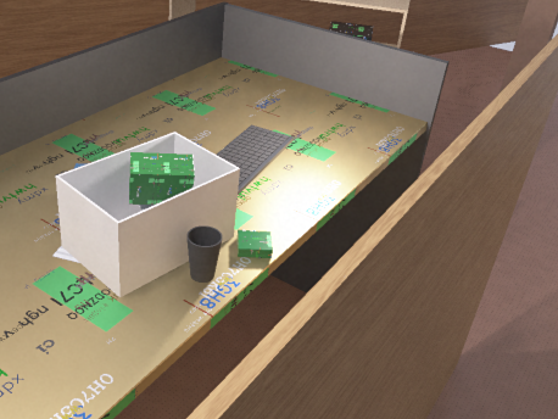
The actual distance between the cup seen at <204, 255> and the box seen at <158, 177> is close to 0.6 ft.
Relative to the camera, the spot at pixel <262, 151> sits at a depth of 5.5 ft.
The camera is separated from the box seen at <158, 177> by 4.0 ft.
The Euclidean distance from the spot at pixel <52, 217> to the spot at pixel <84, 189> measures 0.5 ft.
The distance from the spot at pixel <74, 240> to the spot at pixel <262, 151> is 2.0 ft.
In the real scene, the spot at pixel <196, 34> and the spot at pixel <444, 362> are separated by 4.1 ft, point to point.
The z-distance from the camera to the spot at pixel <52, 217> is 4.5 ft.
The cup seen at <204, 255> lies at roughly 3.9 ft from the camera.
